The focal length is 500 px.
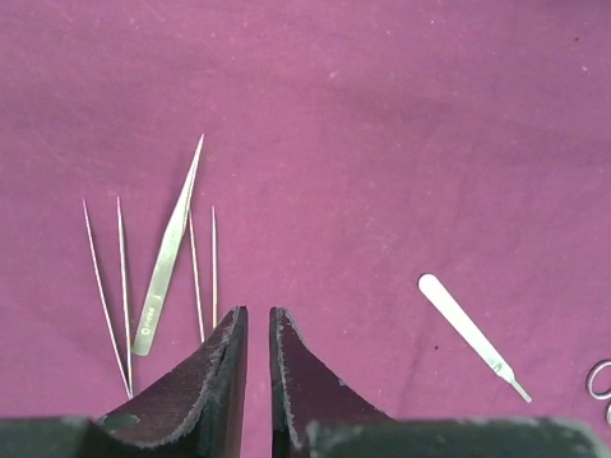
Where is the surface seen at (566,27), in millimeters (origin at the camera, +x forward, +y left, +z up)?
(262, -136, 105)

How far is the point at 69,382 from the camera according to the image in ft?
0.930

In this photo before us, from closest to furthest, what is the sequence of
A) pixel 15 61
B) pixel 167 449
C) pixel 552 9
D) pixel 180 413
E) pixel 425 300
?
pixel 167 449, pixel 180 413, pixel 15 61, pixel 552 9, pixel 425 300

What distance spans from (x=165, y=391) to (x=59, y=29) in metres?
0.208

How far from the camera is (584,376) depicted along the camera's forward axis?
0.335 m

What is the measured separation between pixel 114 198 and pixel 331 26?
14.0 centimetres

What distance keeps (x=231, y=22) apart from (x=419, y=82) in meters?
0.100

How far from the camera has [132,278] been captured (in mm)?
270

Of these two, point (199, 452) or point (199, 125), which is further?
point (199, 125)

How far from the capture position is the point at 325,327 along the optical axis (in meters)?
0.296

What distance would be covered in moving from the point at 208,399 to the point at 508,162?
246 millimetres

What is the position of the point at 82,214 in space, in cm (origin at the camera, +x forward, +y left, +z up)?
(25.5, 11.7, 0.7)

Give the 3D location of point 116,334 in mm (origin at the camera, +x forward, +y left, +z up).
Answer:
(279, 108, -60)

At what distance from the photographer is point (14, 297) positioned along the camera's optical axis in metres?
0.263

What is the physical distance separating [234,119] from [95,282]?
0.384 ft

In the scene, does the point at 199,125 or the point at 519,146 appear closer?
the point at 199,125

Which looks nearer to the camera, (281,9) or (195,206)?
(281,9)

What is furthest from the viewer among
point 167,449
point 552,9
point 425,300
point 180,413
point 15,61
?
point 425,300

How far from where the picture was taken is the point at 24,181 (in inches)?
9.68

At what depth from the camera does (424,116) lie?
26.5 cm

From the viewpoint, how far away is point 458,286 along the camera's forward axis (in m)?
0.300

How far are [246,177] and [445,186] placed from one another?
11.0cm

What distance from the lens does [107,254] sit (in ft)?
0.865
